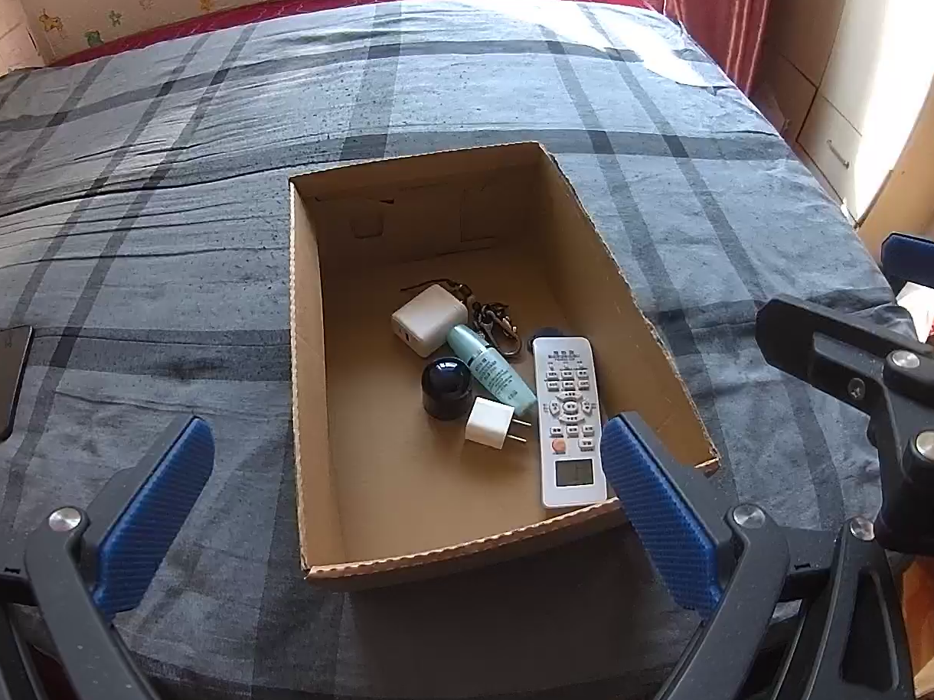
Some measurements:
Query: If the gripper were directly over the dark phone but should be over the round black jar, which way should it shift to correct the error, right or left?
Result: right
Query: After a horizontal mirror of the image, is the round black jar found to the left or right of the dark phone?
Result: left
